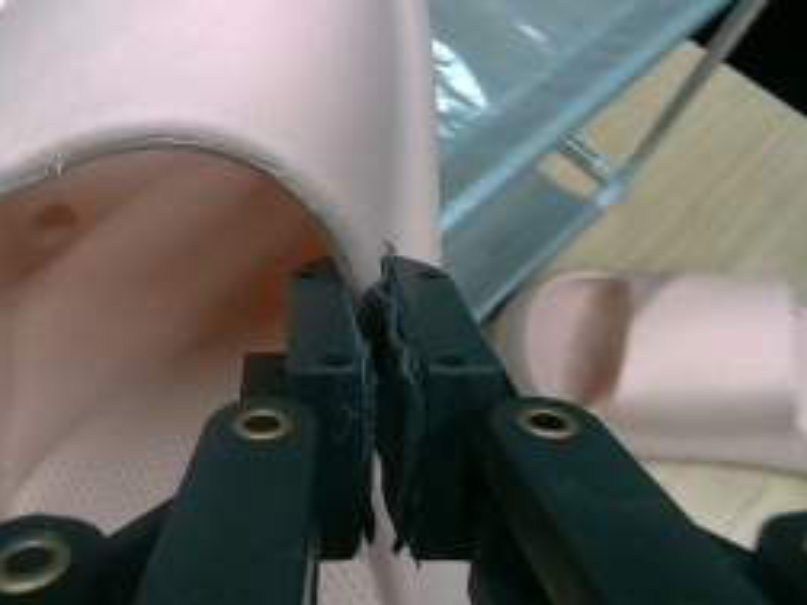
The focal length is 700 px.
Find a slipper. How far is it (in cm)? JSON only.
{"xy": [722, 372], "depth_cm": 32.6}
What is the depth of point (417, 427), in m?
0.087
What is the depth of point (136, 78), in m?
0.104
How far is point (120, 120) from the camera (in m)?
0.098
